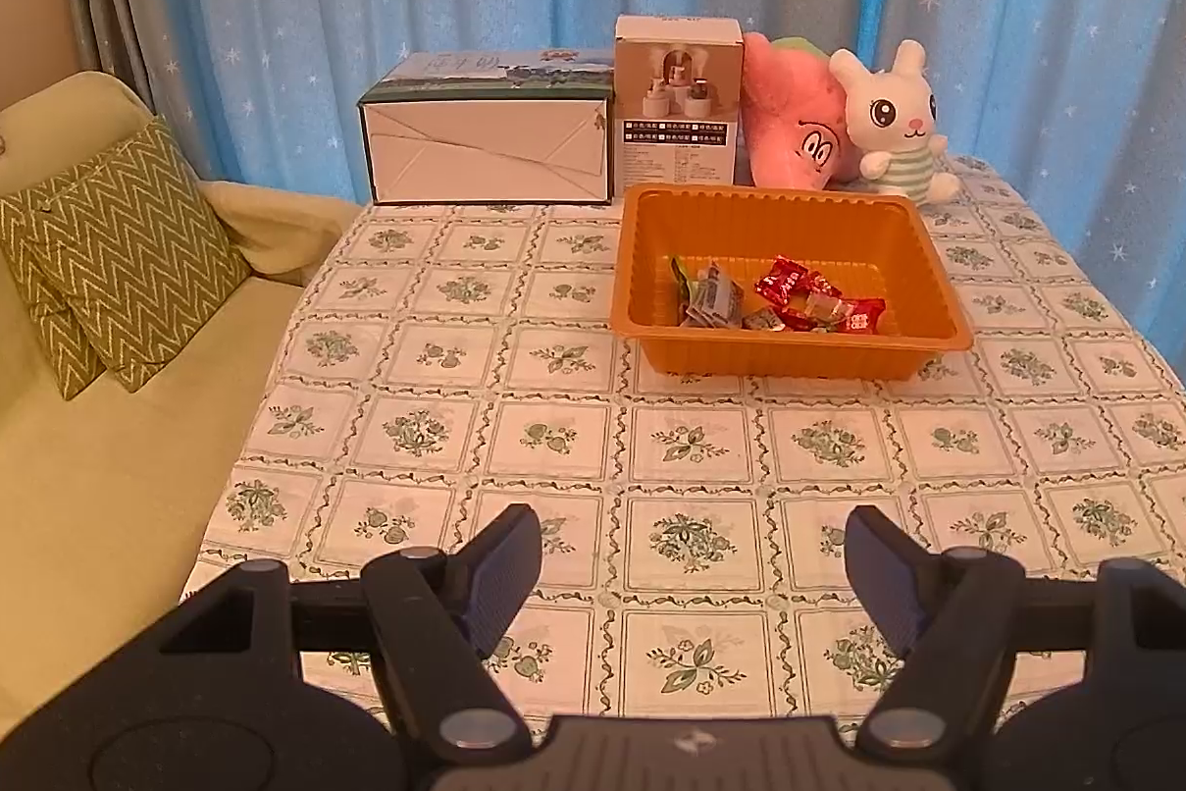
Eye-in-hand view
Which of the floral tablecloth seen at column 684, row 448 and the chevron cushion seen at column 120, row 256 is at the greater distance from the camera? the chevron cushion
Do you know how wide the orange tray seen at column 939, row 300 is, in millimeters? 274 millimeters
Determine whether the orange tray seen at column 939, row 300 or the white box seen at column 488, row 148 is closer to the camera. the orange tray
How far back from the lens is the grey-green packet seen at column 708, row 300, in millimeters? 581 millimeters
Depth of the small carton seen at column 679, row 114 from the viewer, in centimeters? 75.3 centimeters
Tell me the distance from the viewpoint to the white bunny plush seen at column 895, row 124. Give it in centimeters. 74.0 centimeters
